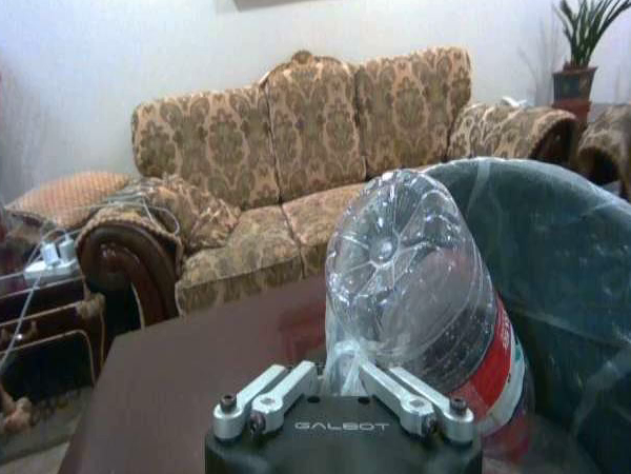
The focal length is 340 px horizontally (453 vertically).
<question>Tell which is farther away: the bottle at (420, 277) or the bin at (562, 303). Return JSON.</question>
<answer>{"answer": "bin"}</answer>
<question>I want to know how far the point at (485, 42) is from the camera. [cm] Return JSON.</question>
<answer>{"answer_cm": 246}</answer>
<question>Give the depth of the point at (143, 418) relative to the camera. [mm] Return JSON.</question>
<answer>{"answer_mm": 714}</answer>
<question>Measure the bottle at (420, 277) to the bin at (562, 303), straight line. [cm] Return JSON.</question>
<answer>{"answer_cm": 13}</answer>
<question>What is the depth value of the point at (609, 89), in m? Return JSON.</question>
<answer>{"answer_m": 2.74}</answer>
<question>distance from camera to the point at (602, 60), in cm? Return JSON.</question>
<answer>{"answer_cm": 267}</answer>
